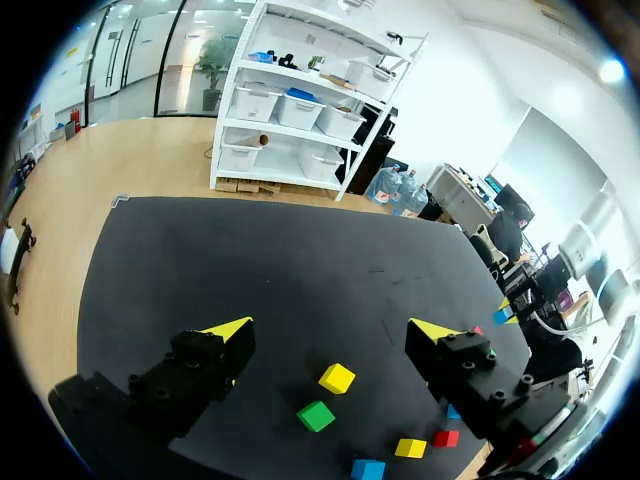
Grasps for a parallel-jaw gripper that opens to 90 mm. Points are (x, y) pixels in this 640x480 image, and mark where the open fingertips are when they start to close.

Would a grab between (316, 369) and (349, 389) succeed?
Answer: Yes

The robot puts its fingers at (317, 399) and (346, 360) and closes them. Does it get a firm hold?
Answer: Yes

